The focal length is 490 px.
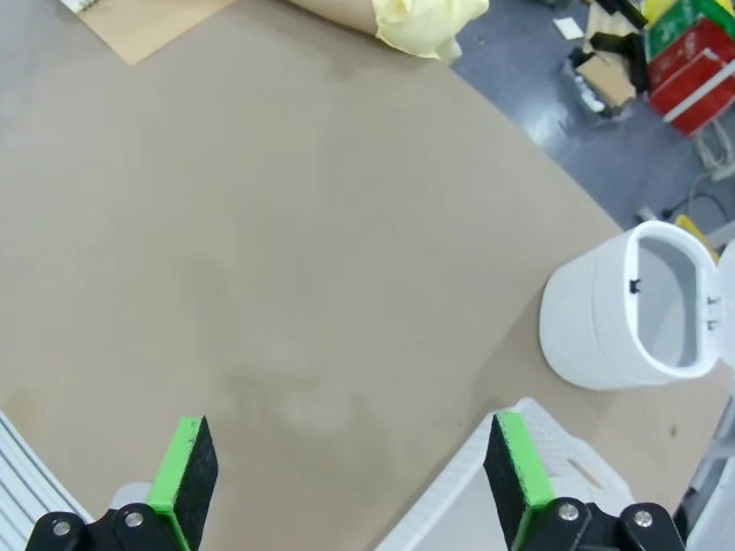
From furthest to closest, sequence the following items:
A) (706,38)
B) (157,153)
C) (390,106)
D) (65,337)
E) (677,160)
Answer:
(677,160), (706,38), (390,106), (157,153), (65,337)

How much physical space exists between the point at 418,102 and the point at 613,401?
387 mm

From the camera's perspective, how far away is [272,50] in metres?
0.496

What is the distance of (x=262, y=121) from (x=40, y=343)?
0.998 ft

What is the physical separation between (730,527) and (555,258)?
1.568m

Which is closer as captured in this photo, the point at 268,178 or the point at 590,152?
the point at 268,178

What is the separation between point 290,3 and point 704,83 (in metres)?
1.950

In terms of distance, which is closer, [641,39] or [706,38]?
[706,38]

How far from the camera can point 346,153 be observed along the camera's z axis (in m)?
0.478

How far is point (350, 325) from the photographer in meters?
0.433

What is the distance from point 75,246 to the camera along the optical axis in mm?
400

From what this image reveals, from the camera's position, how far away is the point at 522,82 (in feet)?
5.692

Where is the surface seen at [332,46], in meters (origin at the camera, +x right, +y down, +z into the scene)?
(-0.039, -0.260, 0.512)

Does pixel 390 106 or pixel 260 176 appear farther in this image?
pixel 390 106

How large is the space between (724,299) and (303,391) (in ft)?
1.270

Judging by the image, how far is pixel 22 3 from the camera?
0.455 metres

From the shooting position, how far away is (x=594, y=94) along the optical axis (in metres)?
1.679

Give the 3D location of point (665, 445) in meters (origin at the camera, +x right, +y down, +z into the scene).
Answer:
(0.347, 0.194, 0.468)

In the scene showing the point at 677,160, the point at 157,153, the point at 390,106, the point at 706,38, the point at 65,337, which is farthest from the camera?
the point at 677,160

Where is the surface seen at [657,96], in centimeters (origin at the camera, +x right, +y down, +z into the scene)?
(130.3, -81.4, 182.2)

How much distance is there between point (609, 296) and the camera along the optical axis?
361 millimetres

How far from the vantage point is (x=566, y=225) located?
0.511 meters

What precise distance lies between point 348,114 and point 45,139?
32.6 centimetres
